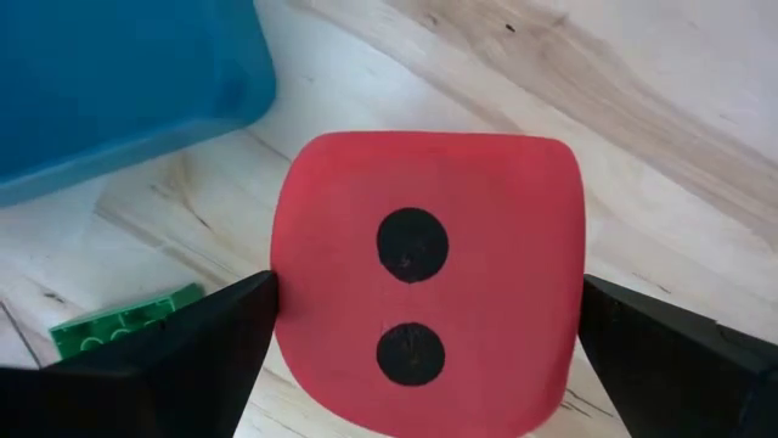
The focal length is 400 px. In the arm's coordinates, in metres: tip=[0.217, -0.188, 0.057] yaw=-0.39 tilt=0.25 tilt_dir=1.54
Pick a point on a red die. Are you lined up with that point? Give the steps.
Red die: pixel (424, 280)
Where the gripper would land: (427, 289)
Gap right in the image ~ -0.001 m
Gap up in the image ~ 0.005 m
Image right, in the arm's axes = (cos(yaw), sin(yaw)) = (cos(-0.39), sin(-0.39)) = (0.925, -0.380)
Image up, in the arm's axes = (-sin(yaw), cos(yaw)) = (0.380, 0.925)
Move = gap right * image right + gap up * image up = -0.001 * (0.925, -0.380) + 0.005 * (0.380, 0.925) = (0.001, 0.005) m
Goal = tip + move = (0.217, -0.188) + (0.001, 0.005) = (0.218, -0.183) m
Distance to move = sqrt(0.001**2 + 0.005**2) = 0.005 m
Lined up (within 0.02 m)? 0.005 < 0.02, so yes
